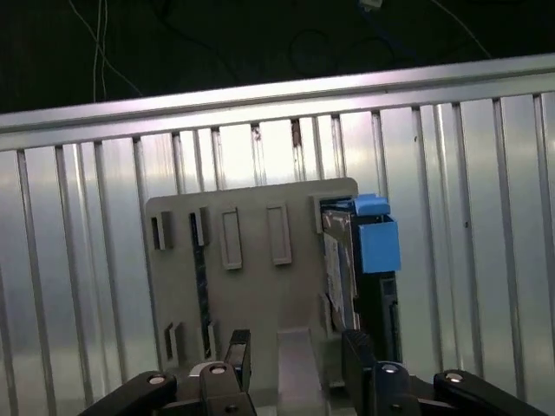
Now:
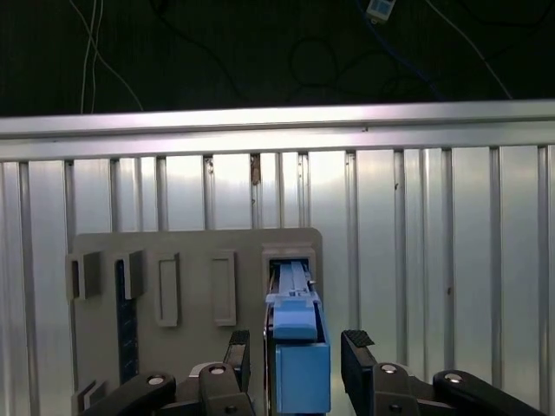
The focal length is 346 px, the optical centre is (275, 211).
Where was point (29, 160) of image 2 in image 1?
[103, 139]
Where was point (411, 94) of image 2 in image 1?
hidden
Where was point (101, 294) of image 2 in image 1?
[173, 246]
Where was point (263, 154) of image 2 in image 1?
[301, 119]
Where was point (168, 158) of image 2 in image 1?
[222, 128]
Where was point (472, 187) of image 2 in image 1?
[480, 135]
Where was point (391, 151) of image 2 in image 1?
[409, 108]
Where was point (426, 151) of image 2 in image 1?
[438, 106]
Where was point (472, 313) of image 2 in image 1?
[487, 240]
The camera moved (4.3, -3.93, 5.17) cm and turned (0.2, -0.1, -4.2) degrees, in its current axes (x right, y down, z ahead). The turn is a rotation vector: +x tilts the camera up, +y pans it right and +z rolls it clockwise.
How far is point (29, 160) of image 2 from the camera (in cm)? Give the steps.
In image 1: (103, 139)
Lens distortion: small
Without the rotation = (103, 139) rotated by (-0.2, 0.1, 4.2) degrees = (110, 128)
Disparity in x = 110 - 29 = 81 px
Pixels from centre = 110 - 275 = -165 px
Depth = (focal length × move right - pixels from centre × move ahead) / disparity = (346 × 4.3 - (-165) × 5.17) / 81 = (1487.8 - (-853.05)) / 81 = 2340.85 / 81 = 28.9 cm
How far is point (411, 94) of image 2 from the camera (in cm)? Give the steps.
In image 1: hidden, so can't triangulate
Depth ≈ 106.7 cm
